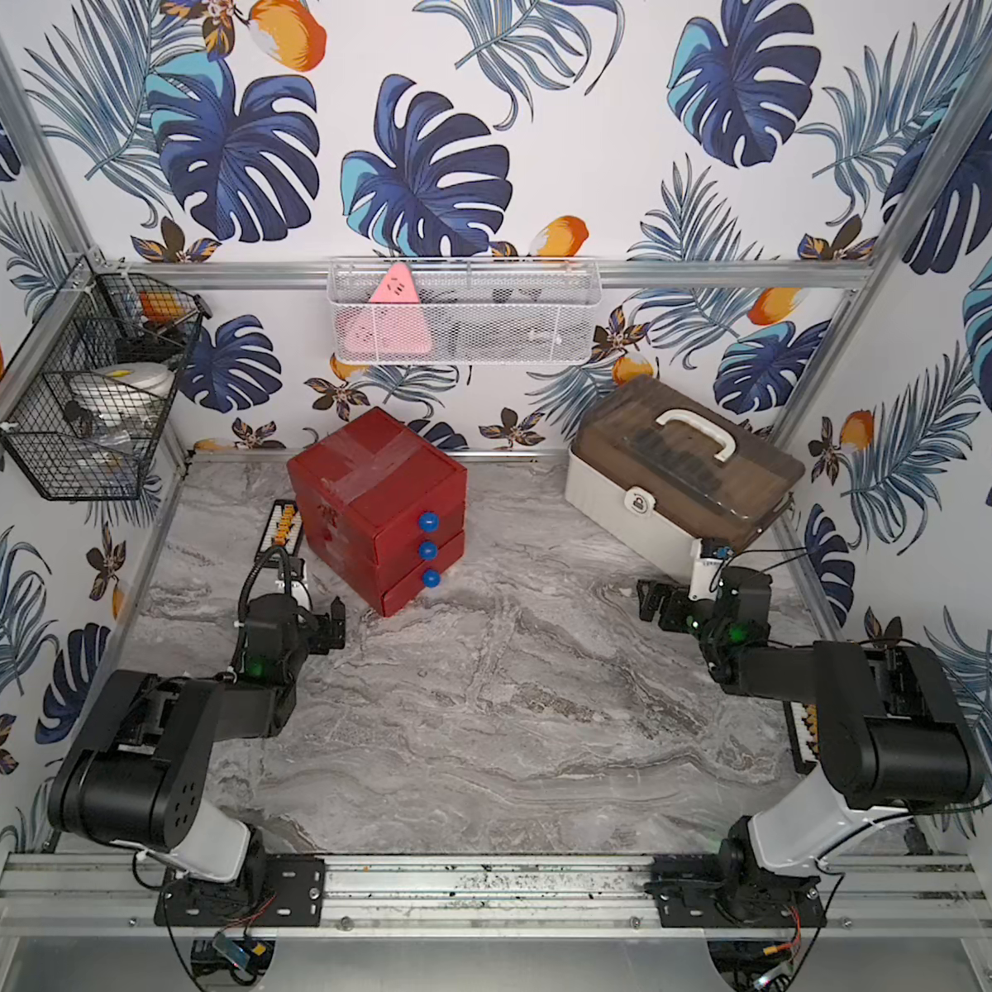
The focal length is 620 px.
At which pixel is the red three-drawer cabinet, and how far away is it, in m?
(384, 510), 0.870 m
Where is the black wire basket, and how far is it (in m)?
(83, 407), 0.835 m
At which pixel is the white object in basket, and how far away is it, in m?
(131, 393), 0.815 m
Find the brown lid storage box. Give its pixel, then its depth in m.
(645, 459), 0.952 m
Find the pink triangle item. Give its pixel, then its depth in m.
(385, 326), 0.895 m
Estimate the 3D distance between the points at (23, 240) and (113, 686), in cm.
66.1
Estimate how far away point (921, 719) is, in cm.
51.9
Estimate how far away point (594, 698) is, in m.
0.927
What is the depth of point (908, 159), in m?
0.840
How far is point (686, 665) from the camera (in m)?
0.960
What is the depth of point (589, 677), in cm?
95.0
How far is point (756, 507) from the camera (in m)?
0.884
